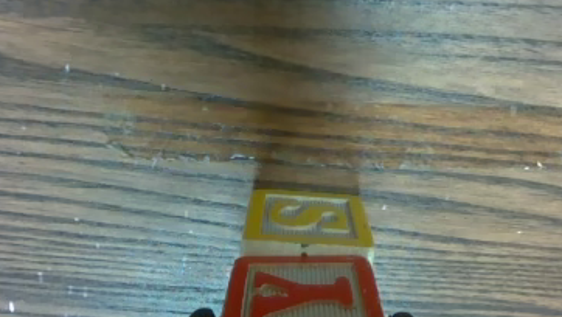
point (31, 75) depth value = 0.132 m
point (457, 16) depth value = 0.124 m
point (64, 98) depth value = 0.134 m
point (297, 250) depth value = 0.113 m
